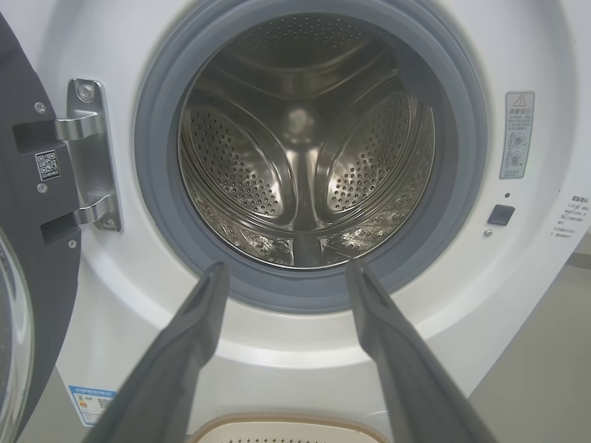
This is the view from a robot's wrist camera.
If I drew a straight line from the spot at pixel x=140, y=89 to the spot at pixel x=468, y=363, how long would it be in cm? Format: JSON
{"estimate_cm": 48.2}

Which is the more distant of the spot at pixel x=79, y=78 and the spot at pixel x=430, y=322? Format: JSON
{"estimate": "spot at pixel x=430, y=322"}

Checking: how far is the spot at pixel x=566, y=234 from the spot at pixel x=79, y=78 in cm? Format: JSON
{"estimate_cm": 46.2}

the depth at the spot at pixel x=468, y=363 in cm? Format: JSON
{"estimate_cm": 39.7}

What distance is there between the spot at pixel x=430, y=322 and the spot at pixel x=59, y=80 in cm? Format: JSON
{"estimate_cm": 43.7}

